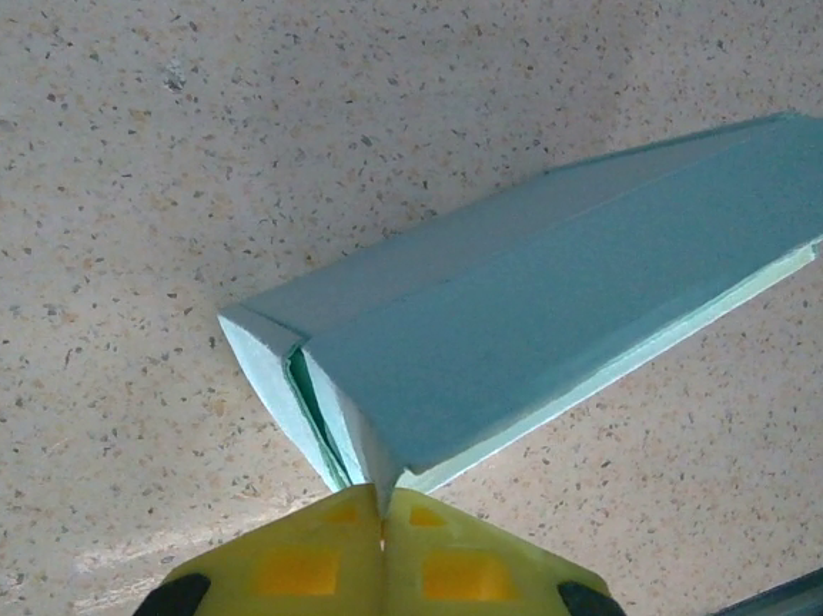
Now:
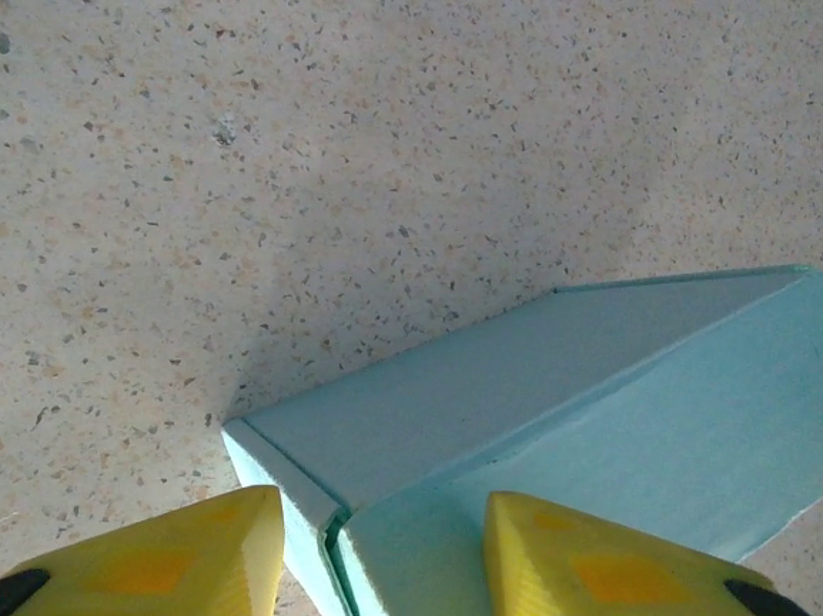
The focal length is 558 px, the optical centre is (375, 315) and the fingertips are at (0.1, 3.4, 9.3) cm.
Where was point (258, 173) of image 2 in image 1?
[214, 110]
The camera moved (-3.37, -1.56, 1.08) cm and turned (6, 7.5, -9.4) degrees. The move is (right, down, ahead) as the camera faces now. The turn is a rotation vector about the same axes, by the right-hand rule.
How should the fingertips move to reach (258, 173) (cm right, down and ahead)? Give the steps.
In image 1: (214, 110)
Lens distortion: small
With the camera's turn undone = (214, 110) rotated by (-6, -7.5, 9.4) degrees = (171, 137)
Disparity in x = 171 - 258 = -87 px
Pixels from centre = 171 - 375 = -204 px
Depth = (focal length · move right - pixels from centre · move ahead) / disparity = (558 · (-3.37) - (-204) · 1.08) / (-87) = (-1880.46 - (-220.32)) / (-87) = -1660.14 / (-87) = 19.1 cm
Right of the camera = (x - centre x) · depth / focal length = (258 - 375) · 19.1 / 558 = -4.0 cm
Down from the camera = (y - centre y) · depth / focal length = (173 - 315) · 19.1 / 558 = -4.9 cm
From the fingertips = (right, down, depth) - fingertips = (-4.0, -4.9, 19.1) - (0.1, 3.4, 9.3) = (-4.1, -8.3, 9.8) cm
Is that point where the fingertips would close? no
